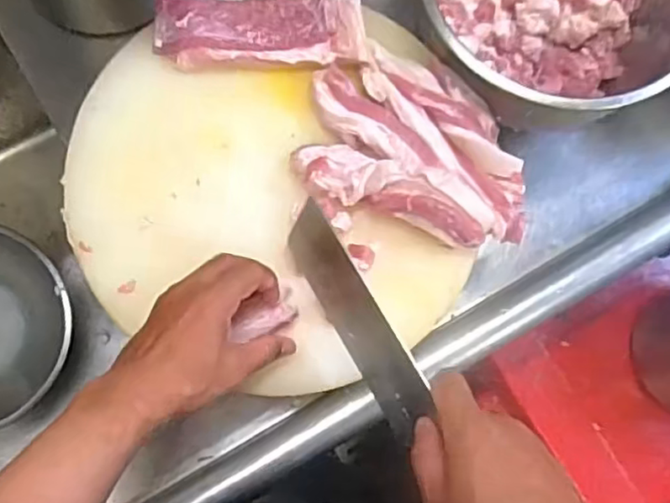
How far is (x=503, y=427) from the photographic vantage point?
398mm

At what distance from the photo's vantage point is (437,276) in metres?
0.560

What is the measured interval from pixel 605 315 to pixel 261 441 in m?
0.537

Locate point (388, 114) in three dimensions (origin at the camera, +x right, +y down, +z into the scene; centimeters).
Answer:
(4.5, -11.6, 56.9)

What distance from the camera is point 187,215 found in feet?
1.830

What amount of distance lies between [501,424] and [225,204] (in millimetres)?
302

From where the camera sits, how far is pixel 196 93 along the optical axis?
565 millimetres

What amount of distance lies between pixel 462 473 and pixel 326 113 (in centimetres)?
32.8

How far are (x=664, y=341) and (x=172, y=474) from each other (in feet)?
2.222

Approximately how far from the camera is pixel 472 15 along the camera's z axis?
0.654 m

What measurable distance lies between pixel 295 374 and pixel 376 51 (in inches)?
11.28

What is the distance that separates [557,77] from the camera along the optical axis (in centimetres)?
64.5

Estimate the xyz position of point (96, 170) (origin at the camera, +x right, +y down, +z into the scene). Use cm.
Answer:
(-20.3, -6.7, 54.0)

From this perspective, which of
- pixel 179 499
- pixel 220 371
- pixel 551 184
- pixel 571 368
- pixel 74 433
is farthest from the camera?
pixel 571 368

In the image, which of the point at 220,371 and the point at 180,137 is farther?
the point at 180,137

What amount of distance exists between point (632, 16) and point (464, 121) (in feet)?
0.785

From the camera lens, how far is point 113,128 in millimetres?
546

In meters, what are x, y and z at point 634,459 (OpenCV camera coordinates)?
(0.398, 0.280, 0.856)

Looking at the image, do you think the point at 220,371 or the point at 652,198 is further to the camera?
the point at 652,198

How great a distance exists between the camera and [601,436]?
2.822 ft

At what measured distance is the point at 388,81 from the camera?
572 mm

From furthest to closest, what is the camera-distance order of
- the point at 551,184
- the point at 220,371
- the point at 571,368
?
the point at 571,368 > the point at 551,184 > the point at 220,371
